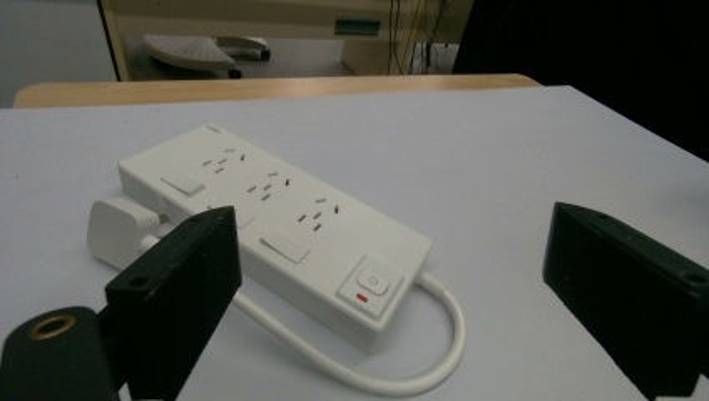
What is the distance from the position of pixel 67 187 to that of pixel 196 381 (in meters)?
0.18

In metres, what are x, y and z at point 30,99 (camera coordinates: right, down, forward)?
(-0.327, -0.103, 0.364)

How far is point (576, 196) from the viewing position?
381mm

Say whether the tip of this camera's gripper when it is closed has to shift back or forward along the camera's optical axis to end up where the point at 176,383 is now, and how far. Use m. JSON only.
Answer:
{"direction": "back", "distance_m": 0.043}

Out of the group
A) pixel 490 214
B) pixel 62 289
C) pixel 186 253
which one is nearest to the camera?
pixel 186 253

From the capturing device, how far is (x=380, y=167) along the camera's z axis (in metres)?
0.35

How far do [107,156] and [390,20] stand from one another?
4.938ft

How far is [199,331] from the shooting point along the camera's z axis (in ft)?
0.26

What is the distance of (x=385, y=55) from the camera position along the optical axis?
5.813ft

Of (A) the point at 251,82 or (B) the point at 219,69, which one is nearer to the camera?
(A) the point at 251,82

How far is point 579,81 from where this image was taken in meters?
1.15

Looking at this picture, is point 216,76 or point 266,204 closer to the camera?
point 266,204

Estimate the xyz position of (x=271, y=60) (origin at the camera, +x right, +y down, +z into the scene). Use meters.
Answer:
(-0.478, -0.804, 2.079)

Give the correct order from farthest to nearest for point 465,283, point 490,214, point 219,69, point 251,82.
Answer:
point 219,69, point 251,82, point 490,214, point 465,283

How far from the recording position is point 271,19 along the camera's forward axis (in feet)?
4.45

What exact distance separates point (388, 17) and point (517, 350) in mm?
1581

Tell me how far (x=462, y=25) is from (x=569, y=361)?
1749 mm

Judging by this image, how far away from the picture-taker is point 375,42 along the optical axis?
185.8 cm

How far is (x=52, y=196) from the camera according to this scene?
0.25m

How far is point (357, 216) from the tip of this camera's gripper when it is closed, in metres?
0.14

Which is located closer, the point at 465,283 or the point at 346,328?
the point at 346,328

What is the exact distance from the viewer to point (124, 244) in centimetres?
20.8

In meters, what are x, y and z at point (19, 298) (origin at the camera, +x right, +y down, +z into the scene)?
(-0.182, 0.053, 0.195)

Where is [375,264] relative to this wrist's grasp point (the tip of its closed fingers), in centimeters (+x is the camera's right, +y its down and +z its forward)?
(0.3, 3.2, 11.3)

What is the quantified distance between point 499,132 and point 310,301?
0.36m

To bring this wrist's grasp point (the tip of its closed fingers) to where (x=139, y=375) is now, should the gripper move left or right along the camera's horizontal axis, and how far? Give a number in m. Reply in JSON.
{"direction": "left", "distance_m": 0.047}

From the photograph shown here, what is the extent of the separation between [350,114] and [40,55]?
124.0 centimetres
